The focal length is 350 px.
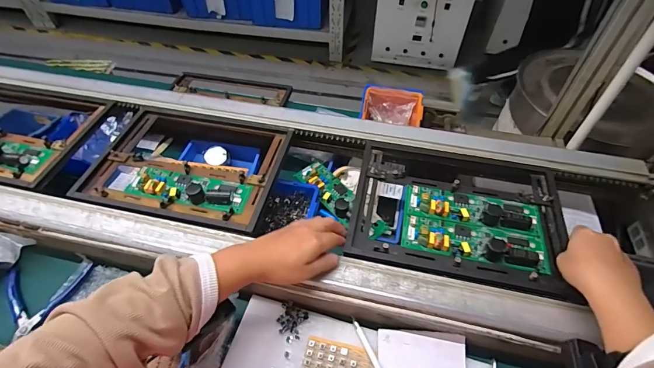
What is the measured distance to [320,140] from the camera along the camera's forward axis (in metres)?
0.654

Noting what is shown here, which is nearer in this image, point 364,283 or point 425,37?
point 364,283

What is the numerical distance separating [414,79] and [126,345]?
2194 millimetres

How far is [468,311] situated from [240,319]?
293mm

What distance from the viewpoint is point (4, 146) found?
0.622 m

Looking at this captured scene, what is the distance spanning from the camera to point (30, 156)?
60.1 centimetres

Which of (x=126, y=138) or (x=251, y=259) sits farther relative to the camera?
(x=126, y=138)

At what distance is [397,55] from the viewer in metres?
2.225

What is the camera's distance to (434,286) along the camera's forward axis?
1.431ft

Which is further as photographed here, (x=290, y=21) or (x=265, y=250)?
(x=290, y=21)

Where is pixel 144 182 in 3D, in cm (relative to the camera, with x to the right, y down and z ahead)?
(-28.6, -0.2, 55.0)

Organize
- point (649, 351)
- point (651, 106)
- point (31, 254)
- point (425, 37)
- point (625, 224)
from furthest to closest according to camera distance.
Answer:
point (425, 37) > point (625, 224) > point (651, 106) > point (31, 254) > point (649, 351)

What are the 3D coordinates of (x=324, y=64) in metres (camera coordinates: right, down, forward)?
(-0.017, -0.779, 2.291)

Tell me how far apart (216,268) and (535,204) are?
46.9 centimetres

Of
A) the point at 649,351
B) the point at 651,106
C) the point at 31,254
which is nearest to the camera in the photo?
the point at 649,351

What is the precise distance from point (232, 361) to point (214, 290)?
14.0 cm

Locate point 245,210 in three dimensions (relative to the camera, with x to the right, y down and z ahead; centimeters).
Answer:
(-12.3, 4.0, 53.1)

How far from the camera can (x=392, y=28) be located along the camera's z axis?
6.885 feet

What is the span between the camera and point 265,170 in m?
0.584

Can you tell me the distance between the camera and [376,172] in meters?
0.568

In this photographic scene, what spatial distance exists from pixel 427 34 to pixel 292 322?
6.680ft

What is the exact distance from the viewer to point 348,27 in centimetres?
255.6

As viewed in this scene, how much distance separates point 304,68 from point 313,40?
0.180m
